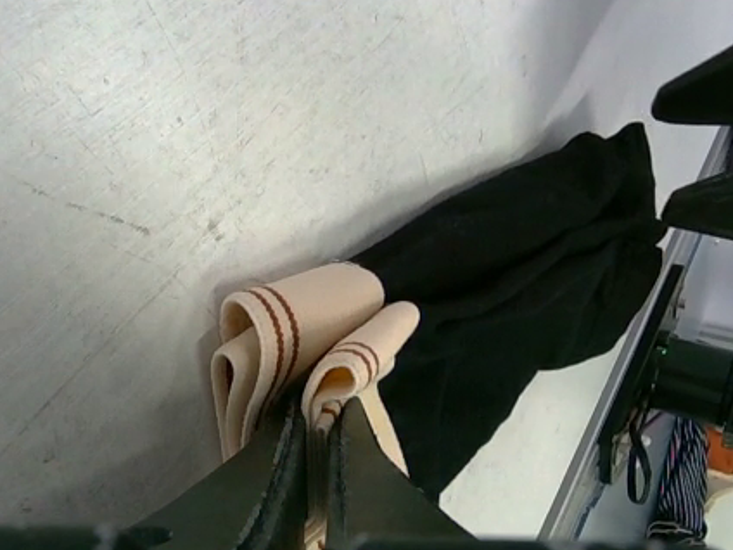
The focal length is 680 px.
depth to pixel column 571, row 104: 28.6 cm
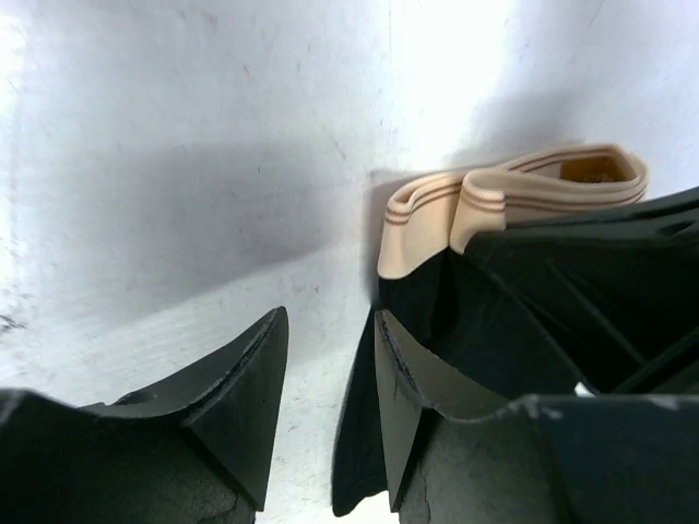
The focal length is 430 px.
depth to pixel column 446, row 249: 20.3 cm
